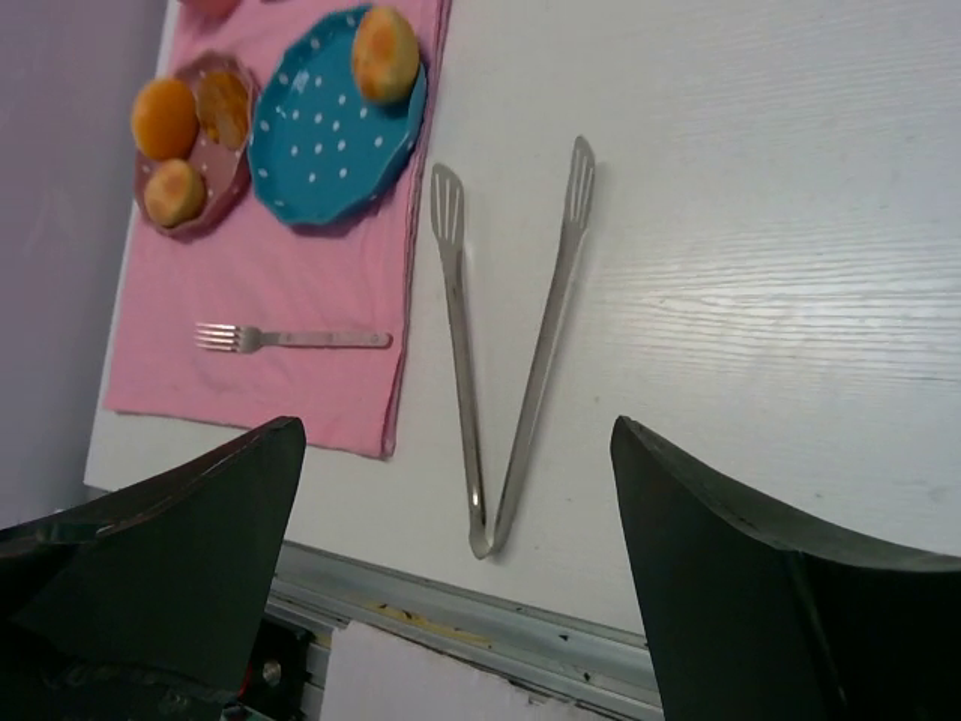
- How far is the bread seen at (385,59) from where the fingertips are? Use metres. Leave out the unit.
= 0.384
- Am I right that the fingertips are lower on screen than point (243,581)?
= no
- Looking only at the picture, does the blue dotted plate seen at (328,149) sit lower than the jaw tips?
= no
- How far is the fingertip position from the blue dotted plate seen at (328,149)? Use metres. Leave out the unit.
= 0.438
